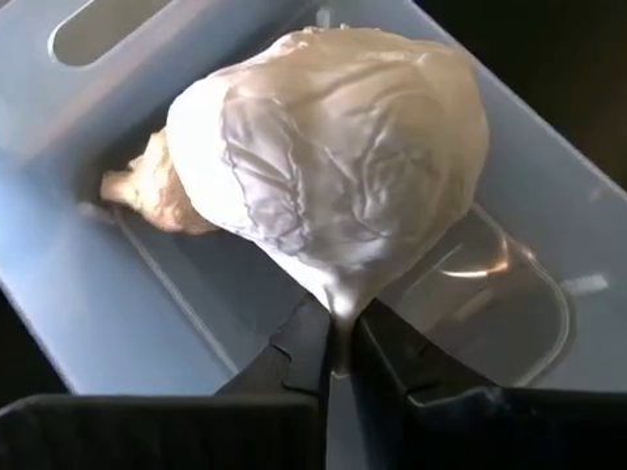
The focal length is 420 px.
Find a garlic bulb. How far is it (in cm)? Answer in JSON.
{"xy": [331, 145], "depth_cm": 7.7}
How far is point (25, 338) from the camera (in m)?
0.182
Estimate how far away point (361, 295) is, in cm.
9.0
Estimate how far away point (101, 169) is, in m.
0.162
